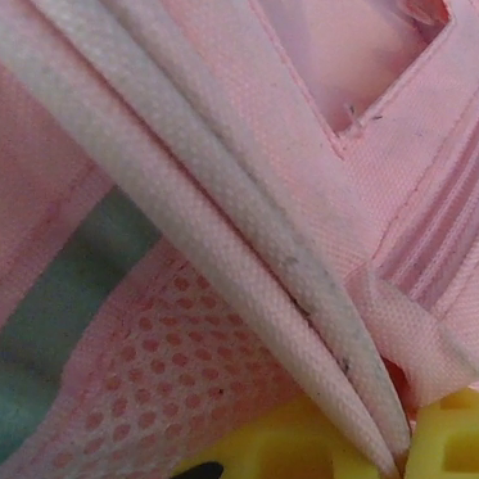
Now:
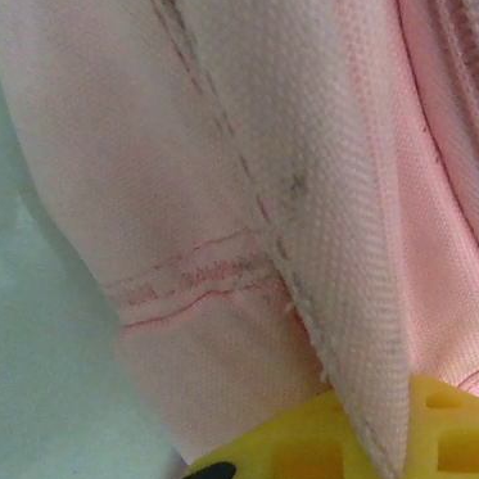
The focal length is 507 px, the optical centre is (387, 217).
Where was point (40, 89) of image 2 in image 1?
out of view
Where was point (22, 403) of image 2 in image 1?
out of view
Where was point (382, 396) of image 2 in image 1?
moved
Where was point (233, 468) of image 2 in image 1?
on the gripper
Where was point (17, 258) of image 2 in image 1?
out of view
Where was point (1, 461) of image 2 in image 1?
out of view
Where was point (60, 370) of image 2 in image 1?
out of view
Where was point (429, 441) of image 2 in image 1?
on the gripper
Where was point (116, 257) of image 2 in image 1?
out of view
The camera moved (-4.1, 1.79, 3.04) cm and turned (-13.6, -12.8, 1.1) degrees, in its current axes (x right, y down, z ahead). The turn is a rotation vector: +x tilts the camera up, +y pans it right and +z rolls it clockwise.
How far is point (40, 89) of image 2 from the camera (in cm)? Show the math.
Match in image 1: out of view, so can't triangulate
Depth by eye ≈ 8.2 cm
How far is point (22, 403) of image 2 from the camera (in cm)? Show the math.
Match in image 1: out of view, so can't triangulate
Depth by eye ≈ 9.9 cm
